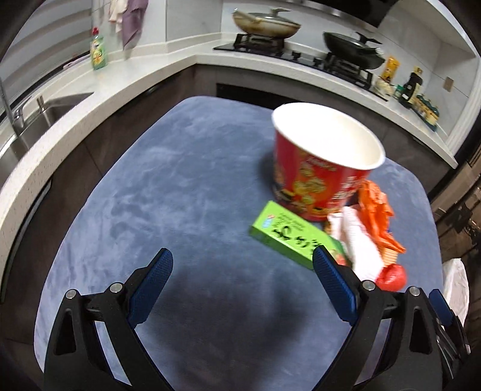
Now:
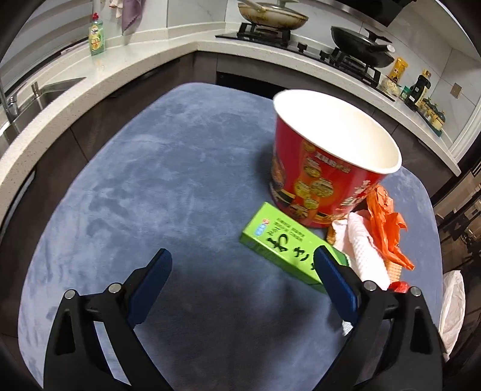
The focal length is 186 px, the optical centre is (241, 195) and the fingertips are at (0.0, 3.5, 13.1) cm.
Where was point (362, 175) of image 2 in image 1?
[349, 173]
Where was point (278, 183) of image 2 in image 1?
[280, 184]
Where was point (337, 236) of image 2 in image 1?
[333, 227]
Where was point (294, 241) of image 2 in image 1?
[296, 231]
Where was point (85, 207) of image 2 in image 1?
[107, 213]
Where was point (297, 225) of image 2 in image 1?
[297, 218]
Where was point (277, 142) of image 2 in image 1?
[276, 150]
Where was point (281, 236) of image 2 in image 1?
[284, 227]
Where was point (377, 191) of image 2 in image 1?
[369, 187]
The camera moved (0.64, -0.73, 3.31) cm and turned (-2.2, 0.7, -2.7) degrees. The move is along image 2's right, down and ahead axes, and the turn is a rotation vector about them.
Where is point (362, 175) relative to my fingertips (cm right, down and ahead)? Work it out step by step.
Match in image 1: (349, 173)
Lens distortion: too large to triangulate
Estimated depth ≈ 11.2 cm
Right of the camera ≈ 8.7 cm
Down from the camera ≈ -1.4 cm
Offset = (right, down, depth) - fingertips = (8.7, -1.4, 11.2) - (0.0, 3.5, 13.1) = (8.7, -4.9, -1.9) cm
Between the fingers? no
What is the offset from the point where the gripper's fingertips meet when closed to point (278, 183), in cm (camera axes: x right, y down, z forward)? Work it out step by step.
Match in image 1: (280, 184)
Lens distortion: small
Corrected for the turn = (280, 184) rotated by (2.2, -0.7, 2.7) degrees = (278, 179)
Parallax in y = 179 - 183 = -4 px, too small to triangulate
Estimated depth ≈ 18.5 cm
Right of the camera = (x - centre x) × depth / focal length = (278 - 241) × 18.5 / 186 = 3.7 cm
Down from the camera = (y - centre y) × depth / focal length = (183 - 195) × 18.5 / 186 = -1.2 cm
Offset = (right, down, depth) - fingertips = (3.7, -1.2, 18.5) - (0.0, 3.5, 13.1) = (3.7, -4.7, 5.4) cm
Between the fingers? no
